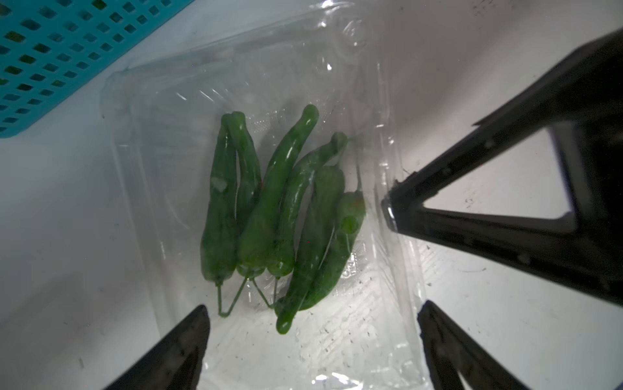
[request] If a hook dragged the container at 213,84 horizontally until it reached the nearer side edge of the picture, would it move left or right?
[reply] Left.
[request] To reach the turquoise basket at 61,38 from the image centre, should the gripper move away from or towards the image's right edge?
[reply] Away from.
